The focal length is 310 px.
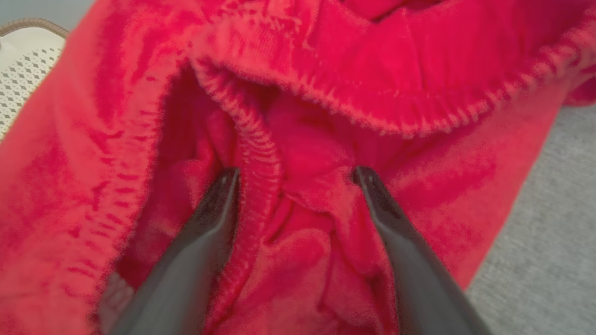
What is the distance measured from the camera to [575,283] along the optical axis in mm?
80

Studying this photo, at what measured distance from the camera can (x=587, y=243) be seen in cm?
8.2

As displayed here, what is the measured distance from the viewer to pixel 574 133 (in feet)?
0.304

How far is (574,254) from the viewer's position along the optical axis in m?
0.082

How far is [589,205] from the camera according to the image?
3.36 inches

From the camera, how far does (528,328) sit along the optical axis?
7.8cm

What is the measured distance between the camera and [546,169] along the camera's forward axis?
0.090 m

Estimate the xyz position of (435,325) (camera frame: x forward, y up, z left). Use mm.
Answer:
(60, -31, -27)

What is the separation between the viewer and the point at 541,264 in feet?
0.269

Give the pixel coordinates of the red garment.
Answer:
(384, 57)
